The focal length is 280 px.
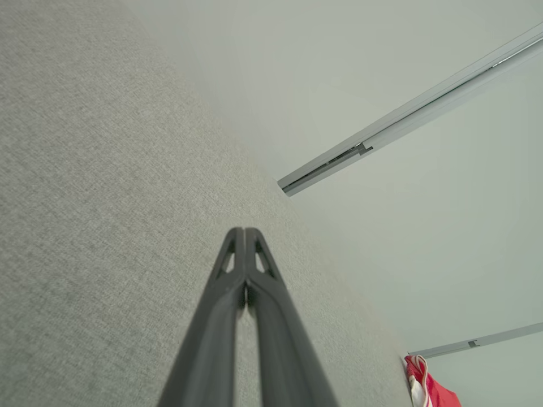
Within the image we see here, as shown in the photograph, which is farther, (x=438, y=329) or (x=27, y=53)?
(x=438, y=329)

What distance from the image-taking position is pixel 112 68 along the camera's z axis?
9.47 inches

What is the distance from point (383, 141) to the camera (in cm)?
74.6

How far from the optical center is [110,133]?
0.650 feet

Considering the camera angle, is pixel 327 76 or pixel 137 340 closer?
pixel 137 340

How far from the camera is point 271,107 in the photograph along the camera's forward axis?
0.72 metres

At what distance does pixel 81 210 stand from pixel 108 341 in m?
0.07

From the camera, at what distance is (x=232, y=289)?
7.4 cm

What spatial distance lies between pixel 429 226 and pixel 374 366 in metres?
0.60

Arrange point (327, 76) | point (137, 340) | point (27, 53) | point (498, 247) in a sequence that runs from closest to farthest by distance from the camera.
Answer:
point (137, 340) → point (27, 53) → point (327, 76) → point (498, 247)

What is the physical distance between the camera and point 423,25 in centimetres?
59.7

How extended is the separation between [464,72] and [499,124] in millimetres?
170

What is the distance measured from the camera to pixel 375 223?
882mm

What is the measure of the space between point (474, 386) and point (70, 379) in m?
1.82

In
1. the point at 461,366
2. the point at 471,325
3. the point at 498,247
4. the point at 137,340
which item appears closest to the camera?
the point at 137,340

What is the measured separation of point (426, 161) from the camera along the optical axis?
0.77 m

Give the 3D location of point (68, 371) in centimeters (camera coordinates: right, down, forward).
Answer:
(-9.2, 7.6, 11.3)

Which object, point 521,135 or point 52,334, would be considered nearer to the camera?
point 52,334

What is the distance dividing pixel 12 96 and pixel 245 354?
0.746 feet

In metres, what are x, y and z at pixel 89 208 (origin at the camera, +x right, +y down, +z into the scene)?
(-0.108, 0.003, 0.156)

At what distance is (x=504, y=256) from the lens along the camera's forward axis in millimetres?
905

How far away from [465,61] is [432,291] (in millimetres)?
757

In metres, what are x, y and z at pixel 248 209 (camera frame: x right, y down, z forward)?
(-0.026, 0.007, 0.312)
